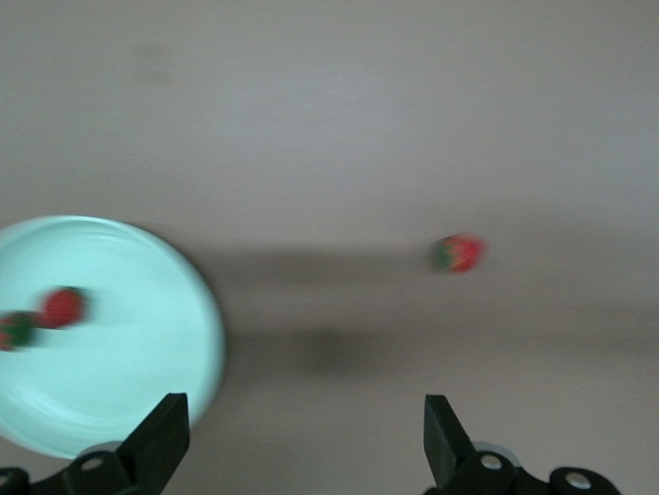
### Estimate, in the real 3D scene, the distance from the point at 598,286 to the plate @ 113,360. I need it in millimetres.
421 millimeters

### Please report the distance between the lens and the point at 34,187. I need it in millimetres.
311 millimeters

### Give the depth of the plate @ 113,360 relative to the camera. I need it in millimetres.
332 millimeters

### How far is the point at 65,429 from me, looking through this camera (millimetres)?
331 millimeters

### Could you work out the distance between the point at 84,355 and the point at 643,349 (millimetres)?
489 millimeters

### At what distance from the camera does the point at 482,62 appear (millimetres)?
312 millimeters

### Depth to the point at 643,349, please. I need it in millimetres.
358 millimeters

